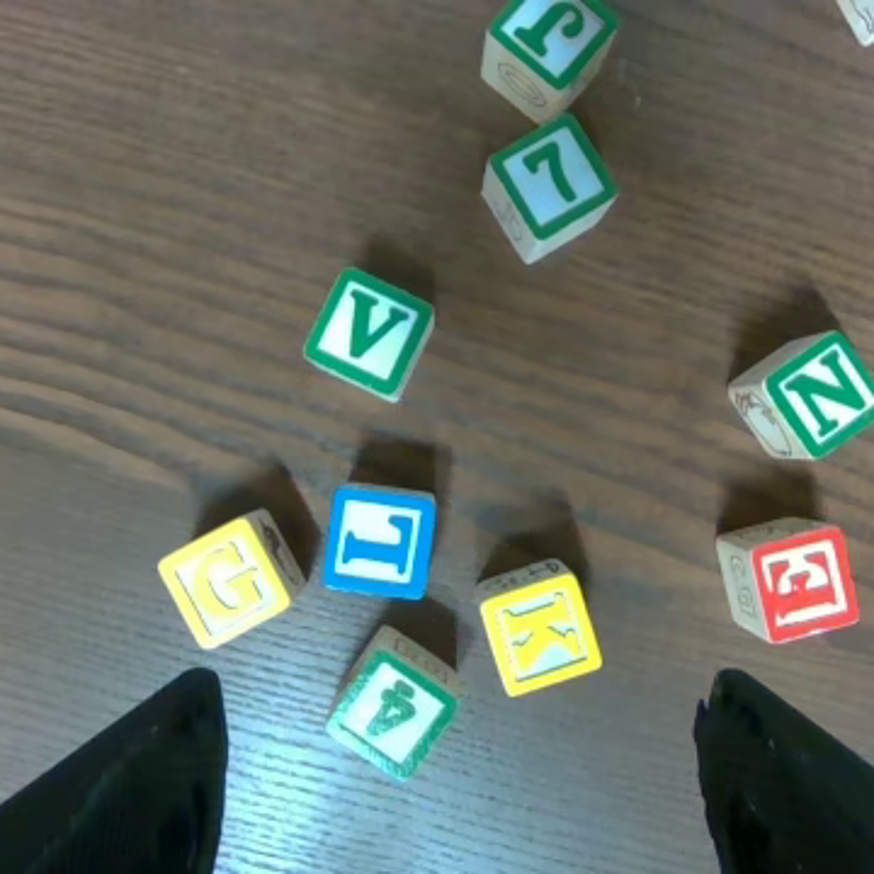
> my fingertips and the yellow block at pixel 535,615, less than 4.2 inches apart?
No.
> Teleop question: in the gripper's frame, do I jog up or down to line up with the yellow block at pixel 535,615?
Down.
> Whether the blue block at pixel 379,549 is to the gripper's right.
No.
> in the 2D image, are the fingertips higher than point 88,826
Yes.
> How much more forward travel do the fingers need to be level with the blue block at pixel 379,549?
123 millimeters.
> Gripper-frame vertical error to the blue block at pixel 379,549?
Down: 59 millimeters.
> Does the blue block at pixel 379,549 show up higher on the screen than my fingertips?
Yes.
